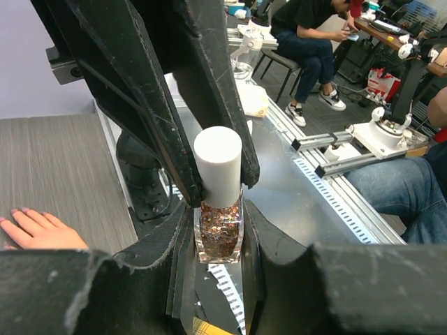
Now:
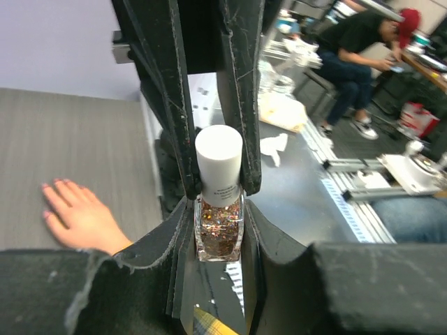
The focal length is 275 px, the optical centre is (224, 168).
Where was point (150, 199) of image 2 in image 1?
[120, 212]
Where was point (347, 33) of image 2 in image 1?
[300, 10]
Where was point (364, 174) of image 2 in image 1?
[335, 147]
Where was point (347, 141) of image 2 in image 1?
[319, 116]
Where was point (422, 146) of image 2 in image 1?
[384, 111]
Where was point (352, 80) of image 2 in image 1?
[313, 55]
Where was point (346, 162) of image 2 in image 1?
[315, 138]
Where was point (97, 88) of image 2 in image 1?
[47, 106]
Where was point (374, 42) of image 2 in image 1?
[329, 14]
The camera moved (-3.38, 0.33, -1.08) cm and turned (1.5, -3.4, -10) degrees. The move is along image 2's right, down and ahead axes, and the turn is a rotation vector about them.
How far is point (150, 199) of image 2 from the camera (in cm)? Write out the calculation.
Same point in image 1: (120, 212)
Lens distortion: small
With the camera's turn undone = (120, 212) rotated by (-1.5, 3.4, 10) degrees = (131, 201)
Parallax in x = 131 - 150 = -19 px
Pixels from centre = 131 - 224 = -93 px
Depth = (focal length * move right - pixels from centre * move ahead) / parallax = (275 * (-3.38) - (-93) * (-1.08)) / (-19) = (-929.5 - 100.44) / (-19) = -1029.94 / (-19) = 54.2 cm
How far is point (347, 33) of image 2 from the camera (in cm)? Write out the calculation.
Same point in image 1: (300, 10)
Lens distortion: small
With the camera's turn undone = (300, 10) rotated by (-1.5, 3.4, 10) degrees = (343, 33)
Parallax in x = 343 - 347 = -4 px, too small to triangulate
Depth by eye ≈ 226.0 cm
